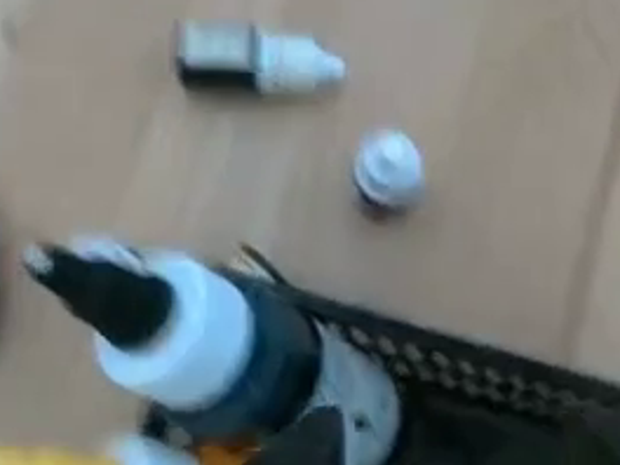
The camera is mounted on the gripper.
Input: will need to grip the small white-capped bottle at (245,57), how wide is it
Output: 17 mm
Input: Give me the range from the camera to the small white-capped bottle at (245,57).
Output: 213 mm
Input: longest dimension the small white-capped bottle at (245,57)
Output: 47 mm
